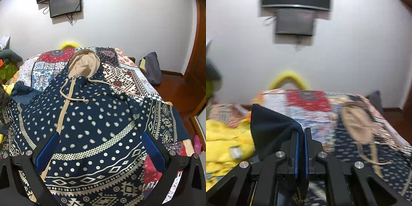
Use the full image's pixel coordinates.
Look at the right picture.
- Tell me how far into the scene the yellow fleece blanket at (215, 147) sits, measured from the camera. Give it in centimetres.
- 23.3 cm.
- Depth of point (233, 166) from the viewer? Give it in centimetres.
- 22.2 cm.
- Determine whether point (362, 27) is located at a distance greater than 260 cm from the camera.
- No.
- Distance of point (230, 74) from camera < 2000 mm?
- Yes.
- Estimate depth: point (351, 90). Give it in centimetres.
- 143.7 cm.
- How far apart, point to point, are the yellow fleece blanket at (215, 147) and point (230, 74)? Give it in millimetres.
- 1148 mm.
